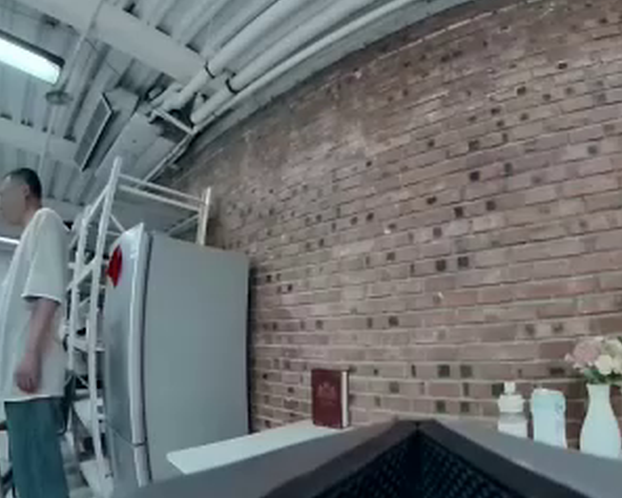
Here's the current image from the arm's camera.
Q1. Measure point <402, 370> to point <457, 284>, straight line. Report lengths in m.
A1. 0.353

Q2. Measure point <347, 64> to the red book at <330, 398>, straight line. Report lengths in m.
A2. 1.573

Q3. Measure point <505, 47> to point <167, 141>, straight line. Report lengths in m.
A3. 2.441

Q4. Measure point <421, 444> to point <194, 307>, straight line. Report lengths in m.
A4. 1.429

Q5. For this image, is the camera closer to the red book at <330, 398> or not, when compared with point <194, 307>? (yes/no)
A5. Yes.

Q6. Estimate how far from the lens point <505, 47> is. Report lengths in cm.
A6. 92.2

